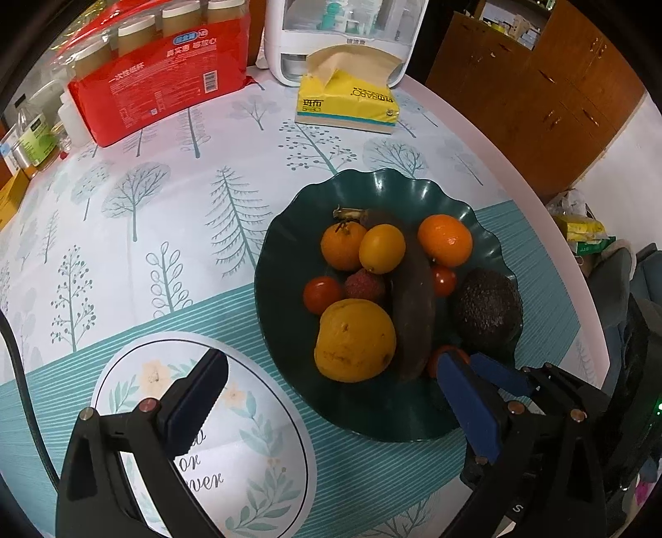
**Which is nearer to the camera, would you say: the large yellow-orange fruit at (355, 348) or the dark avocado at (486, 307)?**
The large yellow-orange fruit.

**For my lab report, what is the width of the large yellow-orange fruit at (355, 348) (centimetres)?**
Approximately 4.6 centimetres.

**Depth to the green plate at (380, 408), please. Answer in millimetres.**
Approximately 158 millimetres.

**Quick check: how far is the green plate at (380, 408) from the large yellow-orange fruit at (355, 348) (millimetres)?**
Approximately 59 millimetres.

